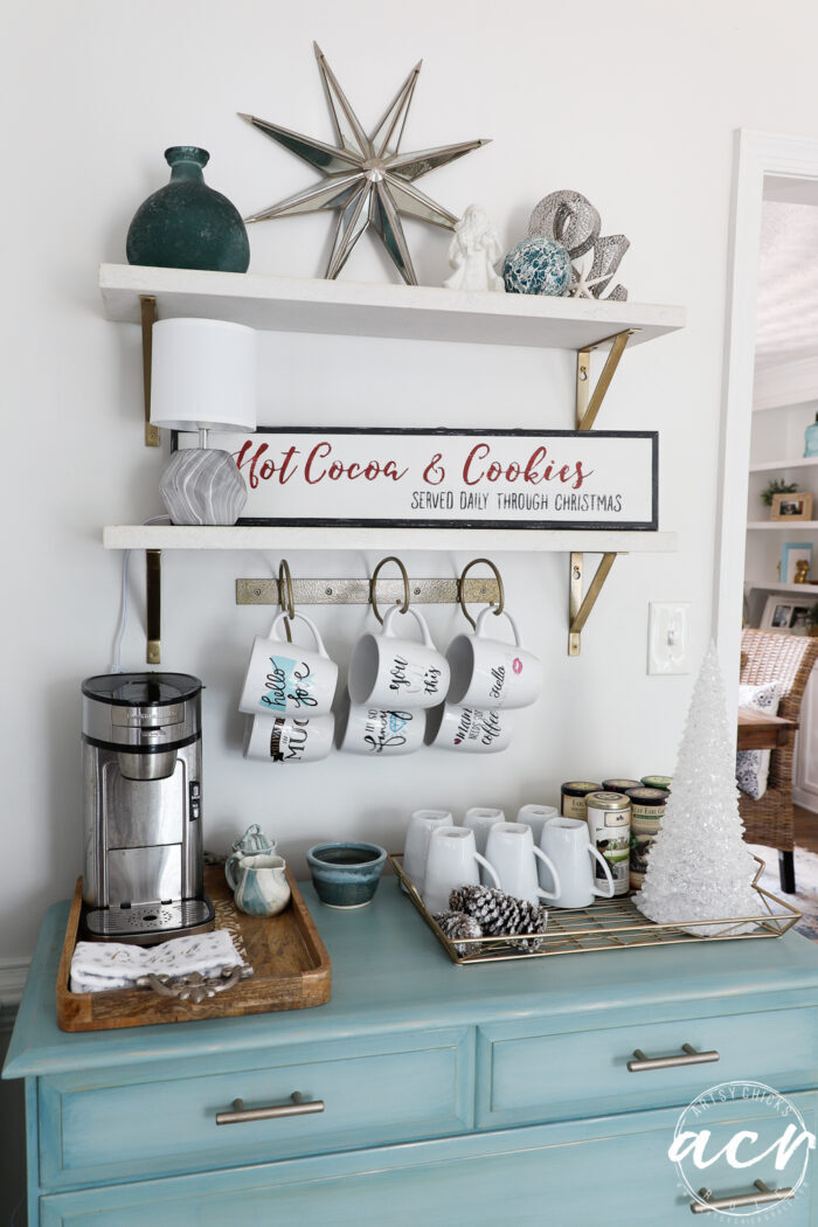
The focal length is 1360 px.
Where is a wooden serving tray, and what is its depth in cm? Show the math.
Position in the image: (261, 992)
Endpoints: (56, 1000), (324, 949)
Apparent size = √((324 − 56)² + (1000 − 949)²) = 273 px
Actual size ≈ 30.6 cm
Distance from the camera = focal length × actual size ÷ apparent size = 1360 × 30.6 ÷ 273 = 152.4 cm
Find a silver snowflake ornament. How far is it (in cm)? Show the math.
Position in the image: (365, 175)
Endpoints: (316, 43), (416, 284)
Apparent size = √((416 − 316)² + (284 − 43)²) = 261 px
Actual size ≈ 35.7 cm
Distance from the camera = focal length × actual size ÷ apparent size = 1360 × 35.7 ÷ 261 = 186.0 cm
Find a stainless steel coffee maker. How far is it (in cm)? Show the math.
Position in the image: (144, 808)
Endpoints: (141, 676), (146, 945)
Apparent size = √((146 − 141)² + (945 − 676)²) = 269 px
Actual size ≈ 33.4 cm
Distance from the camera = focal length × actual size ÷ apparent size = 1360 × 33.4 ÷ 269 = 168.9 cm
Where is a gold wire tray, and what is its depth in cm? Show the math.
Position in the image: (605, 929)
Endpoints: (432, 933), (801, 914)
Apparent size = √((801 − 432)² + (933 − 914)²) = 369 px
Actual size ≈ 46.8 cm
Distance from the camera = focal length × actual size ÷ apparent size = 1360 × 46.8 ÷ 369 = 172.5 cm
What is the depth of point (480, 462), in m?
1.810
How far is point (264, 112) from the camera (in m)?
1.834
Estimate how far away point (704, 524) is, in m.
2.053
